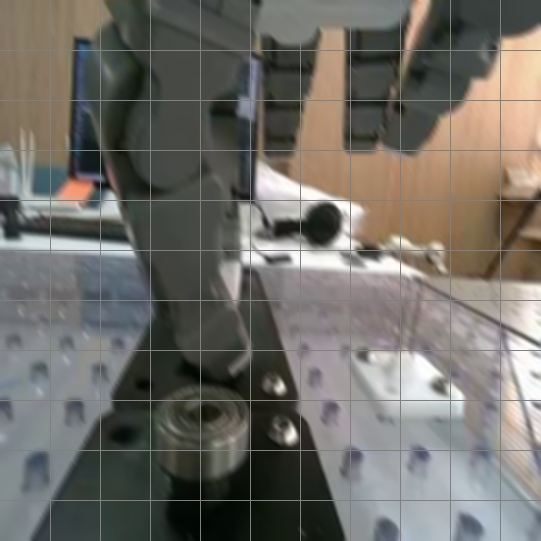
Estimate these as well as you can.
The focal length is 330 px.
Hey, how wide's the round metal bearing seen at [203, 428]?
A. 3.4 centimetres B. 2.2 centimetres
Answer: B.
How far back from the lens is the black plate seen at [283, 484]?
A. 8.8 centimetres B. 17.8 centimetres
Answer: A.
